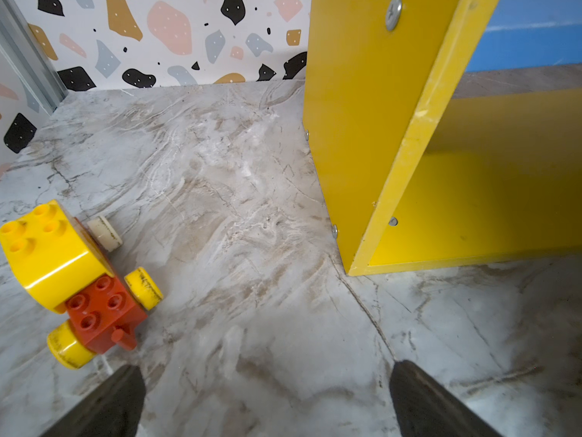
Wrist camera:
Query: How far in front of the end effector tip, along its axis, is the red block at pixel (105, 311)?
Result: 5.2 cm
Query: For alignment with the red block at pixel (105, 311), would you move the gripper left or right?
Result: Left
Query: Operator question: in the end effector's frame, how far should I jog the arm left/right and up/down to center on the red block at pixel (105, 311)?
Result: 9.5 cm left / 2.1 cm down
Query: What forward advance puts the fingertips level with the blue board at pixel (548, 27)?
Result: 3.1 cm
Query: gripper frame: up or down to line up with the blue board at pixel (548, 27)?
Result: Up
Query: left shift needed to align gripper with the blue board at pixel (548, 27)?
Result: No
